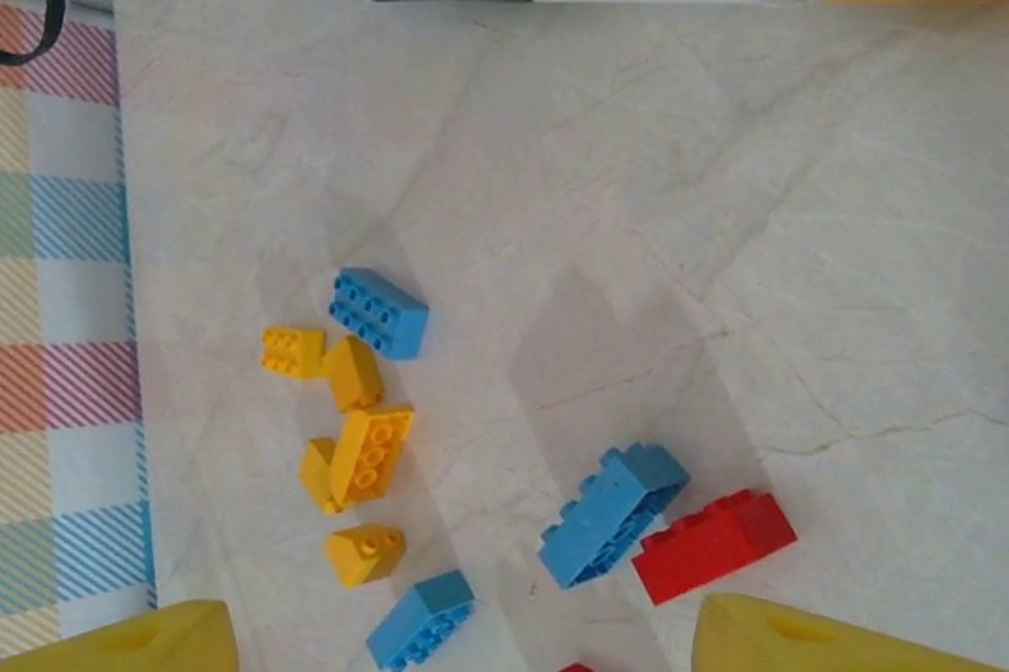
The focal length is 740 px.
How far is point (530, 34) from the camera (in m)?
0.343
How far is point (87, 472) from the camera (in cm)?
76.3
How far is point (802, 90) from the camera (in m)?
0.254
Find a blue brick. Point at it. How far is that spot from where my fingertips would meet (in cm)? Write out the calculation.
Where the fingertips would meet: pixel (461, 635), depth: about 9.3 cm
Blue brick: pixel (618, 504), depth: about 28.0 cm
Ahead = object depth - fingertip depth = 28.0 - 9.3 = 18.7 cm
Right of the fingertips: about 6.3 cm
Down from the fingertips: about 2.1 cm
Total distance = sqrt(ahead^2 + right^2 + down^2) = sqrt(18.7^2 + 6.3^2 + 2.1^2) = 19.8 cm
